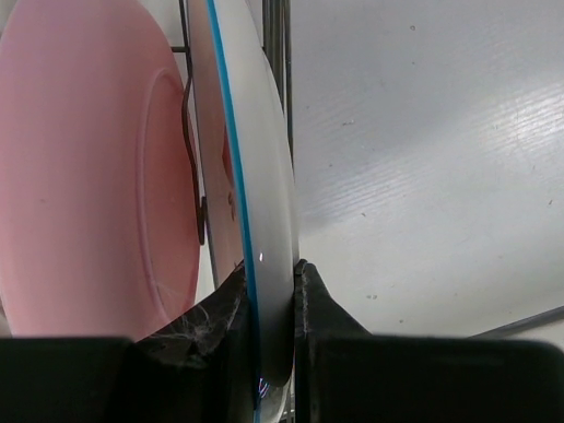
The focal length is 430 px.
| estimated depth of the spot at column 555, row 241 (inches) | 13.8 |
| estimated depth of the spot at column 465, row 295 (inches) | 14.9 |
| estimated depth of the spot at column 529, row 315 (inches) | 15.1 |
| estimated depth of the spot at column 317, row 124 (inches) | 12.6 |
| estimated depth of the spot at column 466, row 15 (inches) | 10.9 |
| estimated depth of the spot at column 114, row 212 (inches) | 5.3 |
